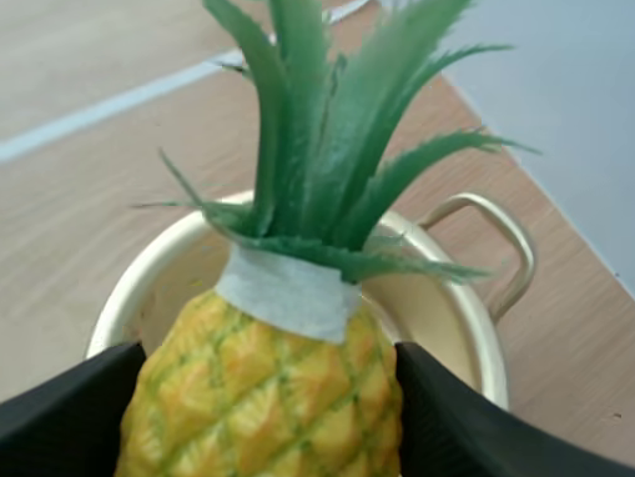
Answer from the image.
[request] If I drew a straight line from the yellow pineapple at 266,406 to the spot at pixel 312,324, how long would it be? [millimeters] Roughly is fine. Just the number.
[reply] 16
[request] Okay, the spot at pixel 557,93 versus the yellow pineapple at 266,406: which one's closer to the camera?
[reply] yellow pineapple at 266,406
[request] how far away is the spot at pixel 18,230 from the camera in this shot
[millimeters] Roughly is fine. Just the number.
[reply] 276
